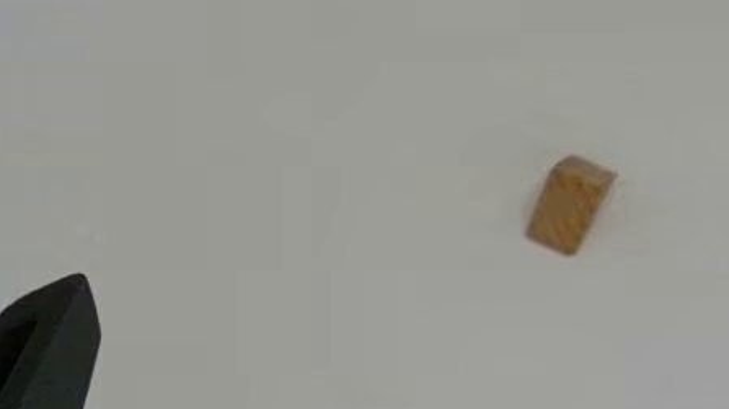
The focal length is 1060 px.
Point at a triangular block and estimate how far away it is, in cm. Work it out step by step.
Location: (569, 206)
Edge pixels: (546, 247), (588, 162)
Apparent size = sqrt((588 - 546)**2 + (247 - 162)**2) = 95 px
Physical size ~ 4.2 cm
Distance = focal length * physical size / apparent size = 1060 * 4.2 / 95 = 46.9 cm
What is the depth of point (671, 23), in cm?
52.2
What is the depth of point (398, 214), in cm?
49.1
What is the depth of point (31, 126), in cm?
51.5
